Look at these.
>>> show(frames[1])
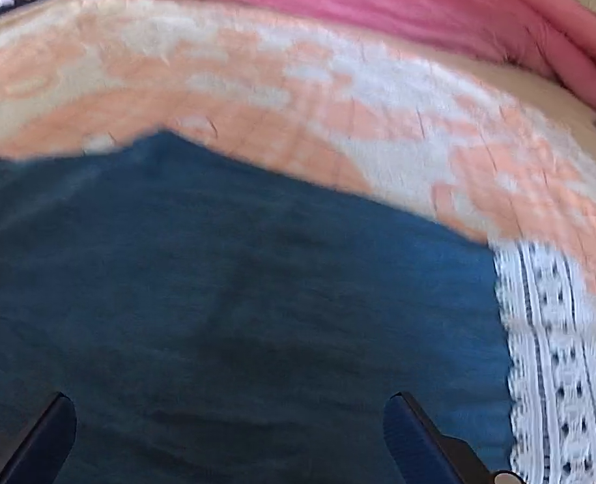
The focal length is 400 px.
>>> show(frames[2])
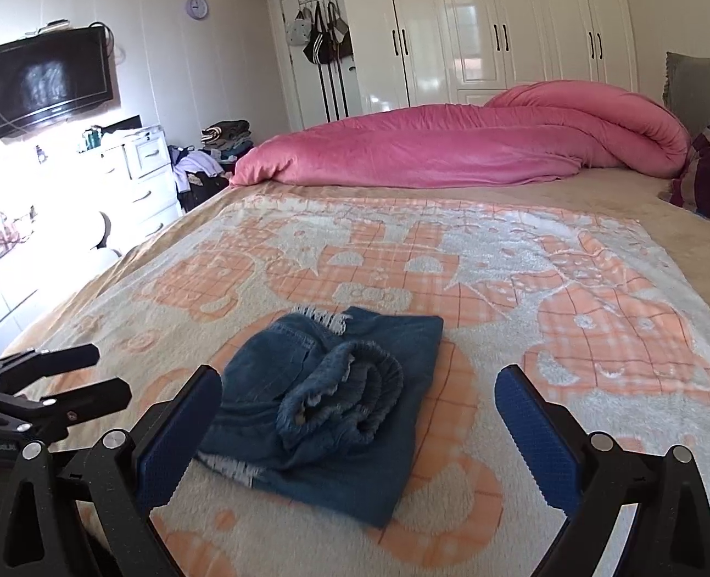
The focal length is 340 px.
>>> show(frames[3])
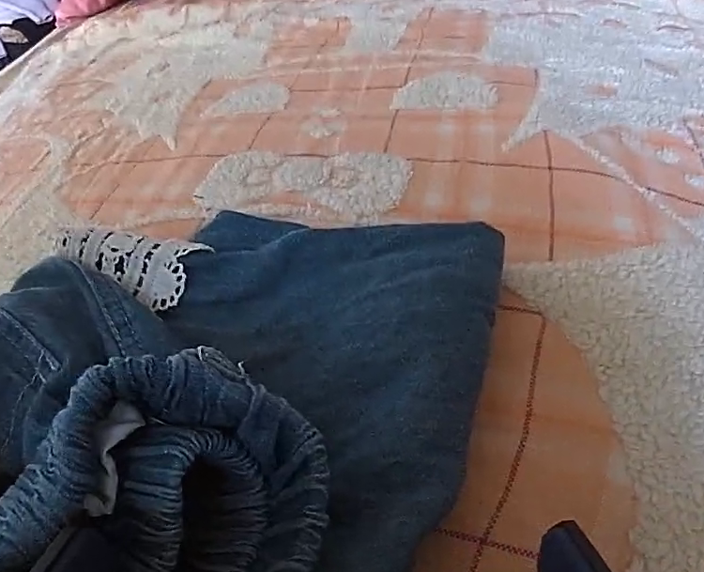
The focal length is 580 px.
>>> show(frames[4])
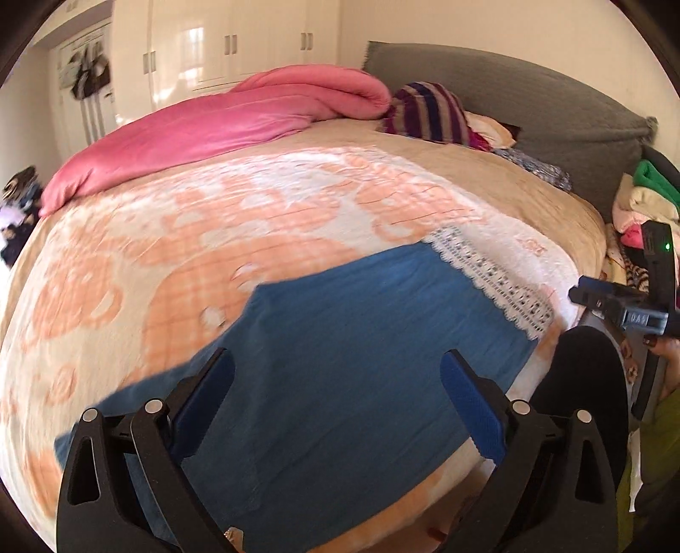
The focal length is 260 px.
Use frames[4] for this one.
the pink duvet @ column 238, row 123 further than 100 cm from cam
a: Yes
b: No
b: No
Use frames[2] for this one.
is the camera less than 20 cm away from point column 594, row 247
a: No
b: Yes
a: No
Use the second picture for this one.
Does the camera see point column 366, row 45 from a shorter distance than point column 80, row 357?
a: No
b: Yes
a: No
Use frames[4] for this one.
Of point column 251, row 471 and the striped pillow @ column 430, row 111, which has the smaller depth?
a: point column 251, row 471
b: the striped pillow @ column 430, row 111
a: point column 251, row 471
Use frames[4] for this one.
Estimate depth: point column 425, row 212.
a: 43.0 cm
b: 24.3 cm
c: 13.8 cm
a: 43.0 cm
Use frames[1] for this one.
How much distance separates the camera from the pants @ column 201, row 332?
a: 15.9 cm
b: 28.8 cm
a: 15.9 cm
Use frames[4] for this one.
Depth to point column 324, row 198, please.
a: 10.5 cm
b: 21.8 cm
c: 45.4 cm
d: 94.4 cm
c: 45.4 cm
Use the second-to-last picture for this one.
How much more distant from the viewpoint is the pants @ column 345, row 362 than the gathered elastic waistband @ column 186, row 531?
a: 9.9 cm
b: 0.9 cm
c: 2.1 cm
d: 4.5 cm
d: 4.5 cm
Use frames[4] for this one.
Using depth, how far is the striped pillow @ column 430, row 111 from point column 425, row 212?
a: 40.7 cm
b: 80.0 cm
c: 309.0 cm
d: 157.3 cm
b: 80.0 cm
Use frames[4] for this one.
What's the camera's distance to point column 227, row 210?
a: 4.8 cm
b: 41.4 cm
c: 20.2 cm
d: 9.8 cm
b: 41.4 cm
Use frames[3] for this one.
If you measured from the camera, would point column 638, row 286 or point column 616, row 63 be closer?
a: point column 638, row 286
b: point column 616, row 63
a: point column 638, row 286
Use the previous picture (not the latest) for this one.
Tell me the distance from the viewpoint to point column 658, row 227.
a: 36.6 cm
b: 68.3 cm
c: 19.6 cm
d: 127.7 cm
c: 19.6 cm
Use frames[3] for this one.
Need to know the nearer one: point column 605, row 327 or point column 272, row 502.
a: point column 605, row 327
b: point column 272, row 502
b: point column 272, row 502
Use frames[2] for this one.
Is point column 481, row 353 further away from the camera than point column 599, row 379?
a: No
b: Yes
b: Yes
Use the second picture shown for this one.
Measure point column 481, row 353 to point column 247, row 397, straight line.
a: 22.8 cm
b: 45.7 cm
a: 22.8 cm
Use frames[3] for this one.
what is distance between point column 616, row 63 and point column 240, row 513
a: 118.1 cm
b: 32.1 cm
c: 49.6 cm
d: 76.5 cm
b: 32.1 cm
